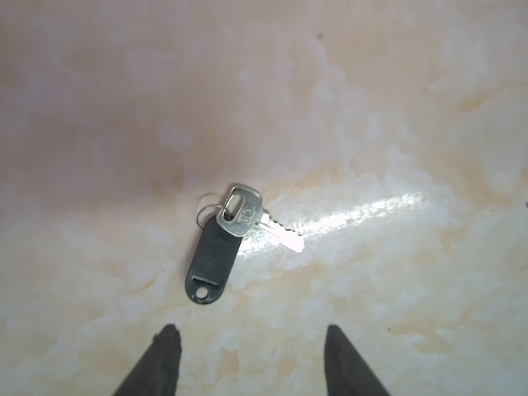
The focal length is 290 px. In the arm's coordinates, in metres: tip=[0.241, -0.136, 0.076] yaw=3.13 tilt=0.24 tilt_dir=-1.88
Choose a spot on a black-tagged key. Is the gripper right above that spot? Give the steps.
Black-tagged key: at (226, 238)
Going straight down, the gripper lands at: (236, 243)
Error right in the image ~ -0.005 m
Error up in the image ~ 0.003 m
Image right, in the arm's axes = (cos(yaw), sin(yaw)) = (cos(3.13), sin(3.13)) = (-1.000, 0.012)
Image up, in the arm's axes = (-sin(yaw), cos(yaw)) = (-0.012, -1.000)
Move = error right * image right + error up * image up = -0.005 * (-1.000, 0.012) + 0.003 * (-0.012, -1.000) = (0.005, -0.003) m
Target = tip + move = (0.241, -0.136) + (0.005, -0.003) = (0.246, -0.139) m
Distance to move = sqrt(0.005**2 + (-0.003)**2) = 0.006 m
Lined up (within 0.02 m)? 0.006 < 0.02, so yes
